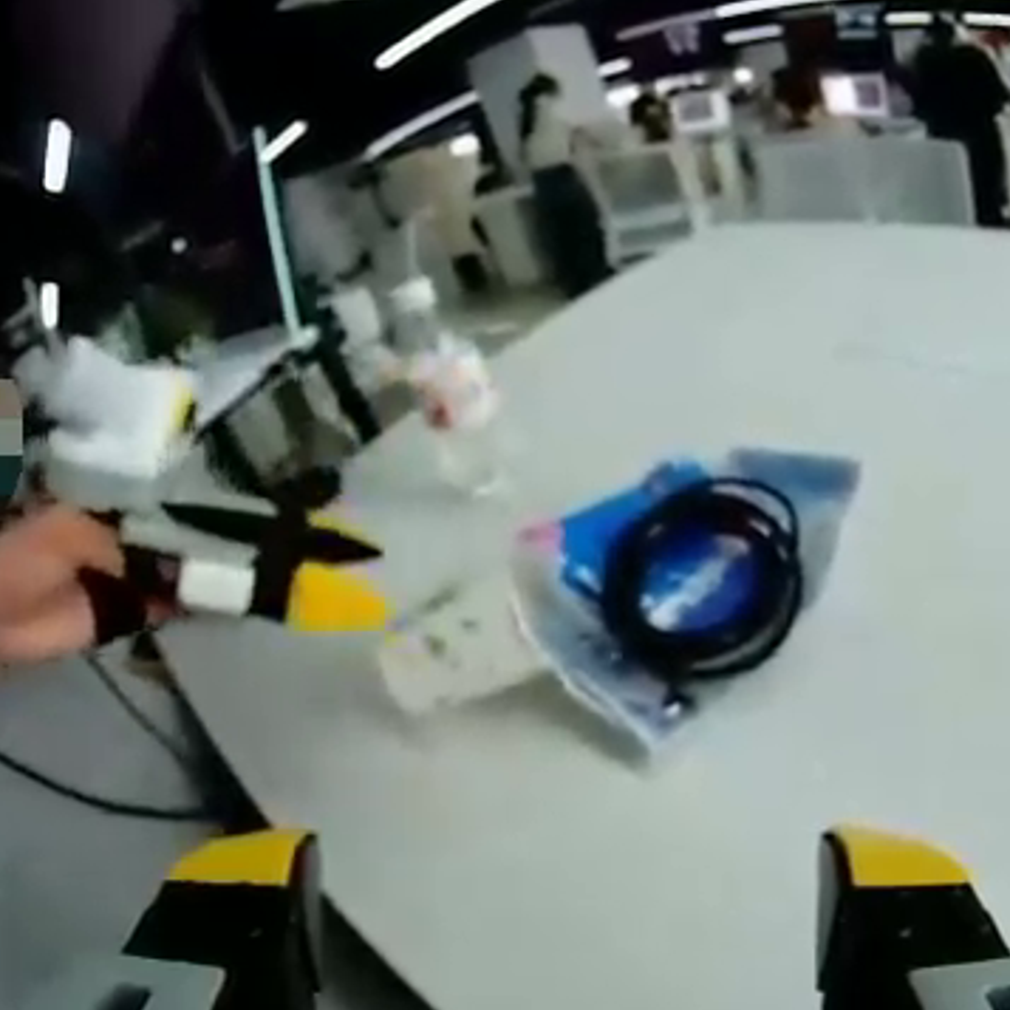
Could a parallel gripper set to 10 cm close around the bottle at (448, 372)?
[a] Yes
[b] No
a
